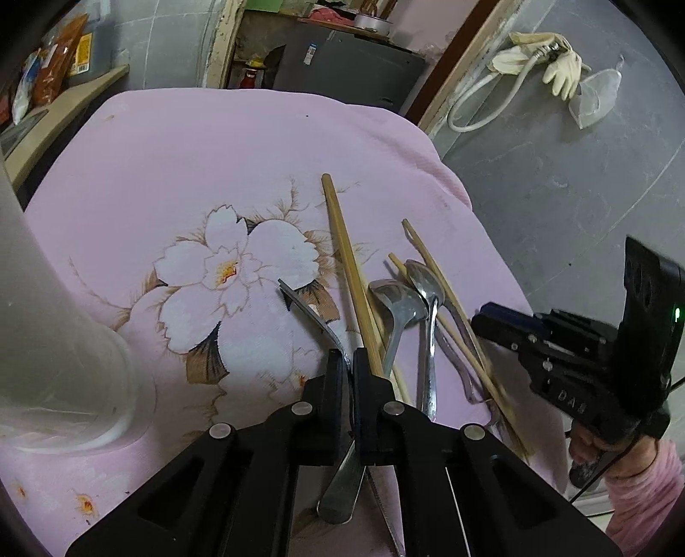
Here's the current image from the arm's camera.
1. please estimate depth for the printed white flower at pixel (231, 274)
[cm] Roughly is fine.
13 centimeters
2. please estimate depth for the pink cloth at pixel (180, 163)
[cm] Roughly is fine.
16 centimeters
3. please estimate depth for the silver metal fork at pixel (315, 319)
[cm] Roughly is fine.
14 centimeters
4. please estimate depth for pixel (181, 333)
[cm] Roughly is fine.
11 centimeters
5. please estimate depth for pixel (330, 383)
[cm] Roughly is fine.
9 centimeters
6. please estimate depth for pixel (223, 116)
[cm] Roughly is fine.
21 centimeters
